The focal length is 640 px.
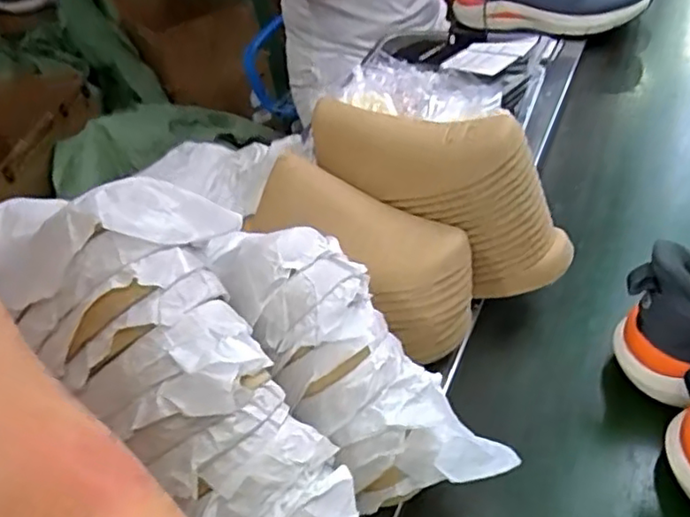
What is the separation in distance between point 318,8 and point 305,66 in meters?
0.11

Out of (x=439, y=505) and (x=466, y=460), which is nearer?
(x=466, y=460)

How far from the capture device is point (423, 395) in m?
0.41

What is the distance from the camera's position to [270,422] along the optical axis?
332mm

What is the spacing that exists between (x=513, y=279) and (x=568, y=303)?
83 millimetres

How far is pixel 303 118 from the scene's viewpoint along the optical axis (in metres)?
1.30

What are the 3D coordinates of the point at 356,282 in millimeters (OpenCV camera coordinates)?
(8, 16, 406)

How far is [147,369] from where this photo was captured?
1.027 feet

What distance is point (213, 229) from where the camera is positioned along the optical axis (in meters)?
0.34

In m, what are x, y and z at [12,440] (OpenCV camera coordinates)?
(-0.095, 0.053, 0.189)

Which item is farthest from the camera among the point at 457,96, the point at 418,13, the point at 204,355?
the point at 418,13

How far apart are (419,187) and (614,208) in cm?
32.5

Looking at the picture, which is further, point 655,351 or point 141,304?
point 655,351

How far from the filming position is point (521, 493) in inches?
18.47

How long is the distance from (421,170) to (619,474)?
0.940 ft

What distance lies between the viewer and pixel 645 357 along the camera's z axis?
0.49 m

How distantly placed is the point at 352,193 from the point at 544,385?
234 mm

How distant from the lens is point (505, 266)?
55.9cm

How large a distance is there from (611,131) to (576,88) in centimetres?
12.6

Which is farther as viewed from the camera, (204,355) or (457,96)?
(457,96)

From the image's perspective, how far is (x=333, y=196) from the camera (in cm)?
54.4

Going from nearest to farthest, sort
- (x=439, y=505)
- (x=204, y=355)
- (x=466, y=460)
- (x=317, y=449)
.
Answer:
(x=204, y=355) < (x=317, y=449) < (x=466, y=460) < (x=439, y=505)

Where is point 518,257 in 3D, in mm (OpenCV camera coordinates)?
(153, -1, 552)
